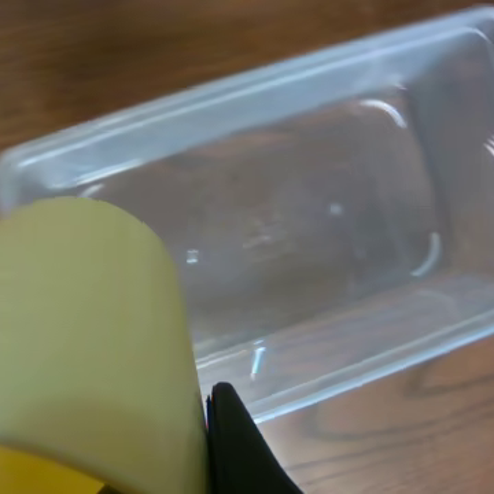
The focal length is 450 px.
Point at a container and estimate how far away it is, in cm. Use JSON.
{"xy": [365, 247], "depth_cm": 35.6}
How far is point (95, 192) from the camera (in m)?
0.328
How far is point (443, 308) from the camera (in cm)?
33.3
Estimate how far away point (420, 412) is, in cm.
37.0
